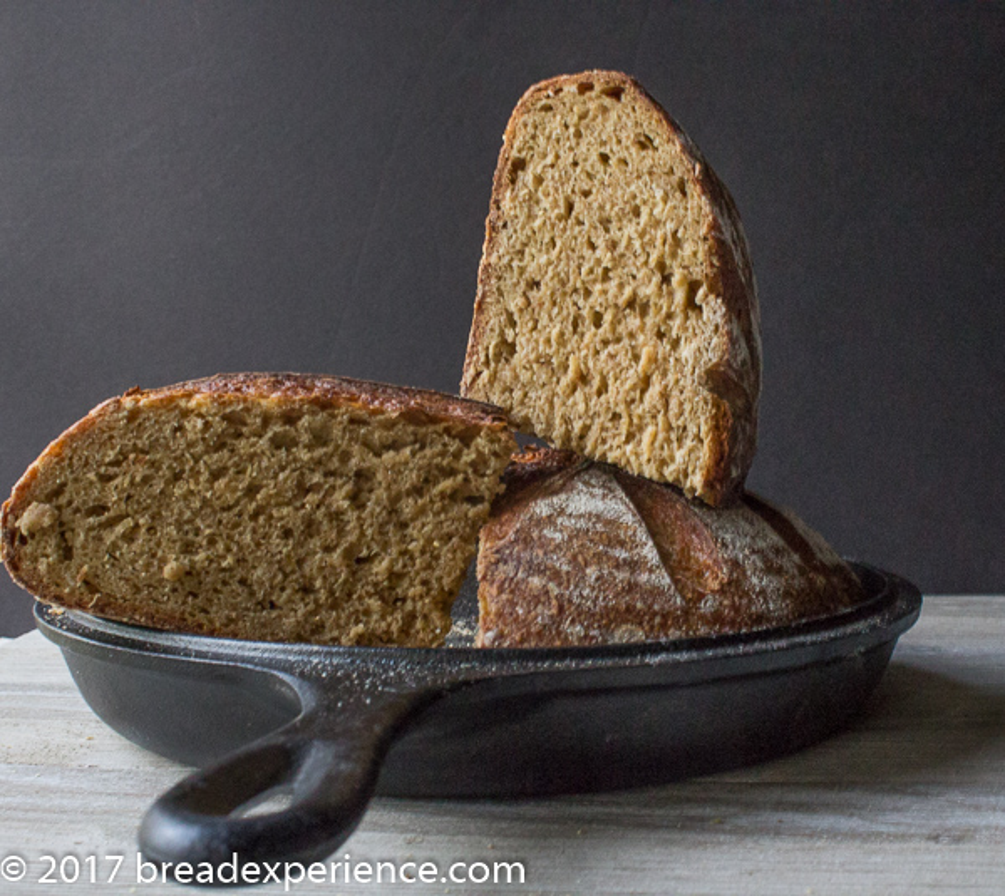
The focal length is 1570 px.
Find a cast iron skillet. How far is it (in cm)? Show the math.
Pixel: (458, 719)
Edge pixels: (103, 719), (873, 685)
Apparent span = sqrt((873 - 103)^2 + (719 - 685)^2) = 771 px
Real span: about 21.6 cm
Depth = focal length * real span / apparent span = 1570 * 21.6 / 771 = 44.0 cm
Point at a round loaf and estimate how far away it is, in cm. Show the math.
Pixel: (642, 560)
Edge pixels: (481, 550), (856, 580)
Apparent span = sqrt((856 - 481)^2 + (580 - 550)^2) = 376 px
Real span: about 12.0 cm
Depth = focal length * real span / apparent span = 1570 * 12.0 / 376 = 50.1 cm
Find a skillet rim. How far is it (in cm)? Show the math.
Pixel: (759, 642)
Edge pixels: (56, 642), (913, 622)
Apparent span = sqrt((913 - 56)^2 + (642 - 622)^2) = 857 px
Real span: about 24.8 cm
Depth = focal length * real span / apparent span = 1570 * 24.8 / 857 = 45.4 cm
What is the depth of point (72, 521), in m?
0.505
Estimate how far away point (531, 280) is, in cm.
57.3
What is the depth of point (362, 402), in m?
0.509
